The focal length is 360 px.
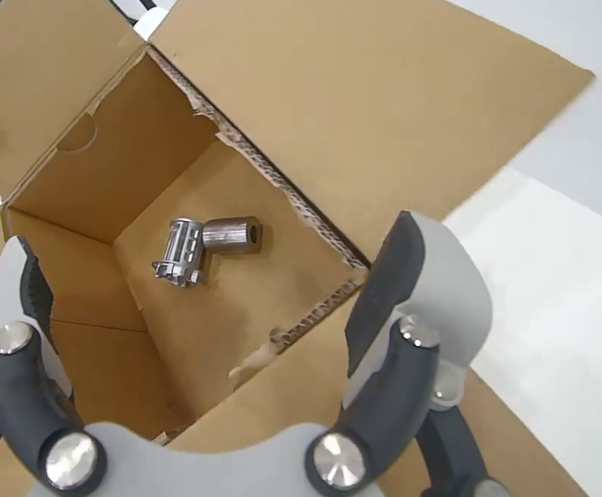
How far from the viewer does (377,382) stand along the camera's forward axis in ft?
0.26

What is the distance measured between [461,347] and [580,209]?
0.28m

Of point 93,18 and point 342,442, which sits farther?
point 93,18

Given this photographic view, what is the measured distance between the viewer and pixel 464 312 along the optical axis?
0.09m

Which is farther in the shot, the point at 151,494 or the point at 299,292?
the point at 299,292

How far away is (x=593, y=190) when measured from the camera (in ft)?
2.85

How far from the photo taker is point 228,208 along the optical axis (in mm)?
398

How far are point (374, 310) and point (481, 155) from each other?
11.3 cm

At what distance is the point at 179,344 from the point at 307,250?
0.17 metres

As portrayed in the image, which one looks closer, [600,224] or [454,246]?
[454,246]

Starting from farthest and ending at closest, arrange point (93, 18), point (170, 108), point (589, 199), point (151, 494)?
point (589, 199) → point (170, 108) → point (93, 18) → point (151, 494)

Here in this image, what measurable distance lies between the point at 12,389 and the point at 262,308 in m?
0.30

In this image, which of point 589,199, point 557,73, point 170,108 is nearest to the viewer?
point 557,73

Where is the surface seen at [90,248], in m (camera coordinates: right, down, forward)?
(-0.253, 0.009, 0.397)

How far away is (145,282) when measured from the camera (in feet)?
1.35

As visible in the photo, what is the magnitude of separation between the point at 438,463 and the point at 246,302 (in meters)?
0.29

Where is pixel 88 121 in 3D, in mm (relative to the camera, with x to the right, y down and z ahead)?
(-206, -118, 306)

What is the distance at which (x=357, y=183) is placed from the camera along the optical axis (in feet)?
0.63

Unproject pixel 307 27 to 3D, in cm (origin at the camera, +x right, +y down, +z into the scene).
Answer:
(0.6, -14.1, 22.4)

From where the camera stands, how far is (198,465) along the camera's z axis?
0.06m

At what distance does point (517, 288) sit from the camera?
0.30 metres

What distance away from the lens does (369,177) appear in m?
0.19
